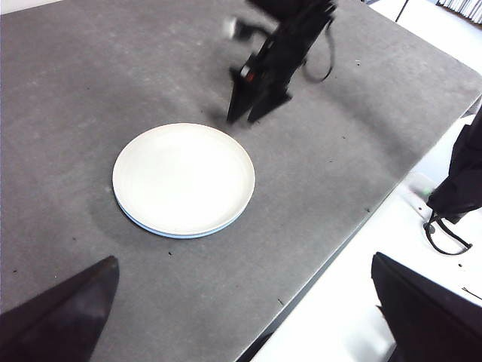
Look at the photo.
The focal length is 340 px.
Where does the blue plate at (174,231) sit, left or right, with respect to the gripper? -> Left
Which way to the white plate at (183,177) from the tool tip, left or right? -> Left
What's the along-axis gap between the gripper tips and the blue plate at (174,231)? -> 305 mm
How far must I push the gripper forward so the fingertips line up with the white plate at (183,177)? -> 381 mm
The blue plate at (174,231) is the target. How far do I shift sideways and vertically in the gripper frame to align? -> 99 mm left / 156 mm down
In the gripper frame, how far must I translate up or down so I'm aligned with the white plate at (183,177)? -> 105 mm down
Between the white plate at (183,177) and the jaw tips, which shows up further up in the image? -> The white plate at (183,177)
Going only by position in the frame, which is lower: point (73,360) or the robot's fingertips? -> Point (73,360)
